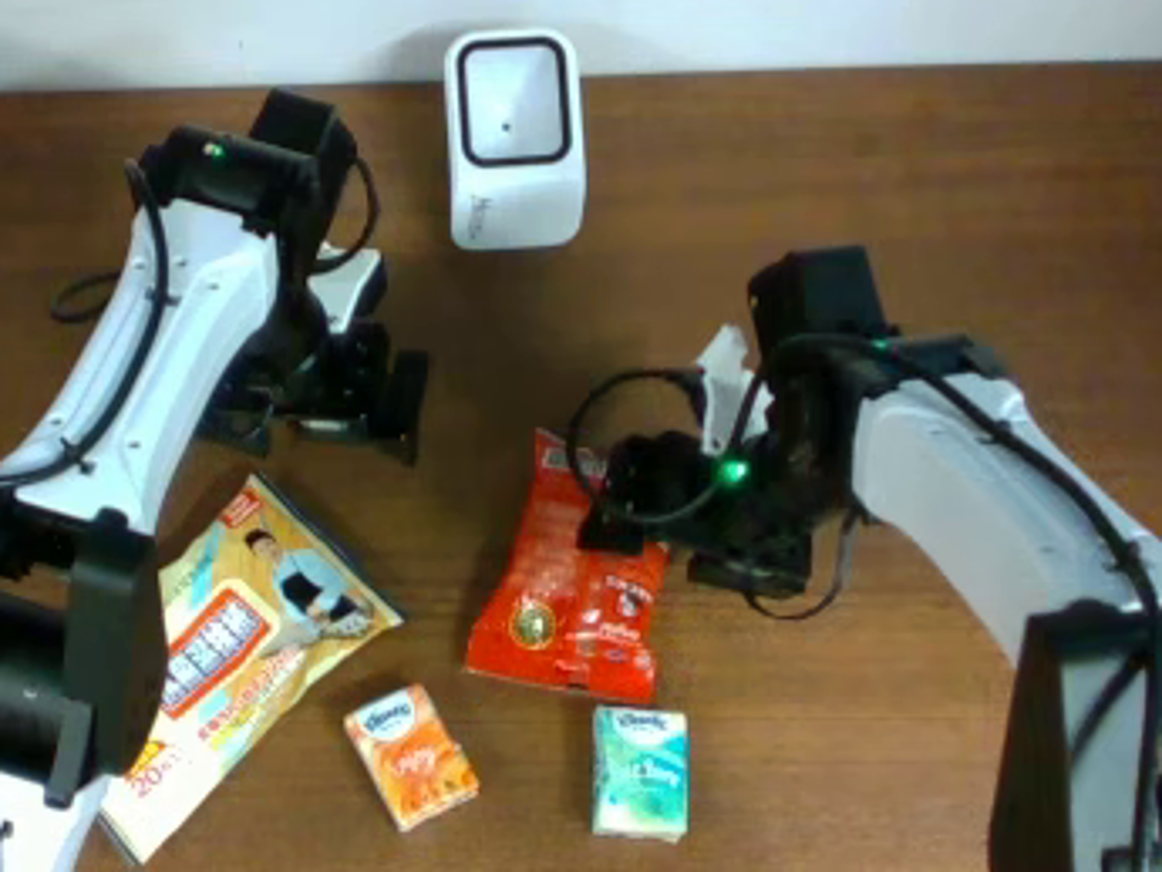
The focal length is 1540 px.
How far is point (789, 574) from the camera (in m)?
0.84
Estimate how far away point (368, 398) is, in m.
0.86
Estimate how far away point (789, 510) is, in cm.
78.2
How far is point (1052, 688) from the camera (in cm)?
48.8
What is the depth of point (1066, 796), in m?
0.49
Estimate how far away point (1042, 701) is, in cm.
49.6
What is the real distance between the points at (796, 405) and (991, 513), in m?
0.14
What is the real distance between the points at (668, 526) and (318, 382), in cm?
20.8
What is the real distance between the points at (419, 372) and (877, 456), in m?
0.31
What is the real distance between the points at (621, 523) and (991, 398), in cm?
23.8
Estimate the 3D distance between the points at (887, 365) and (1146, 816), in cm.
24.7
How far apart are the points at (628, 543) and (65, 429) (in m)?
0.34
